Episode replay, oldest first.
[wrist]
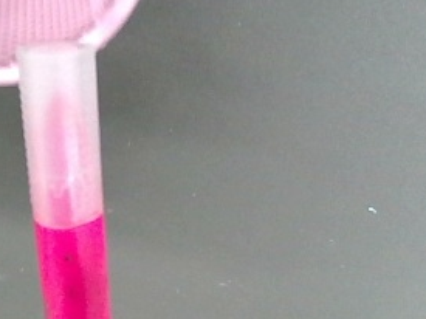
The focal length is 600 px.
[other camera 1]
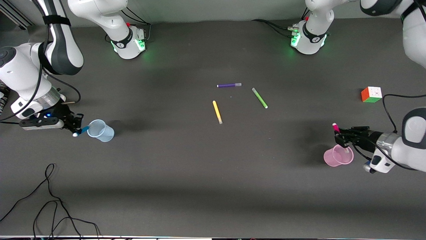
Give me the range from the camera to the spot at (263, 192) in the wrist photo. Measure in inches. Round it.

15in.

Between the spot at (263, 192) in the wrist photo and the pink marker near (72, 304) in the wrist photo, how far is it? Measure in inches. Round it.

10in.

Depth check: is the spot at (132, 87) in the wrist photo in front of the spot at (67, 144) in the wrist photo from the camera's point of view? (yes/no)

No.

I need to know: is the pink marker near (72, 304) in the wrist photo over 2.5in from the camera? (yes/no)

Yes.

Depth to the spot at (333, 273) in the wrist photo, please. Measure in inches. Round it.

18in.

